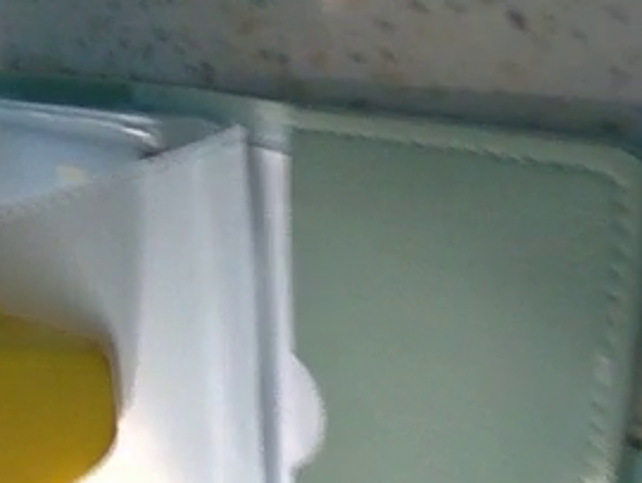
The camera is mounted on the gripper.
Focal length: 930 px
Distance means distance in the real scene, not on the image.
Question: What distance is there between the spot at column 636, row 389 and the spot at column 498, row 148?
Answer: Approximately 3.7 centimetres.

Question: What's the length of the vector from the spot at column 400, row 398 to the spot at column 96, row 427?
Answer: 4.8 centimetres

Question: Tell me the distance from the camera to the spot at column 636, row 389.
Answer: That's 12.4 centimetres.

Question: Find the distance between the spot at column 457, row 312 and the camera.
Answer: 13.2 centimetres from the camera.

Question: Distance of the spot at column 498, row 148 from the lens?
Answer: 12.6 centimetres.

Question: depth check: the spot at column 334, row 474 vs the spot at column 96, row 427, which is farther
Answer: It's the spot at column 334, row 474.

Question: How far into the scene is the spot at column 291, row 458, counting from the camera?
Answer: It's roughly 16.0 centimetres from the lens.

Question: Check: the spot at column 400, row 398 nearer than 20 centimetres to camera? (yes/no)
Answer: Yes

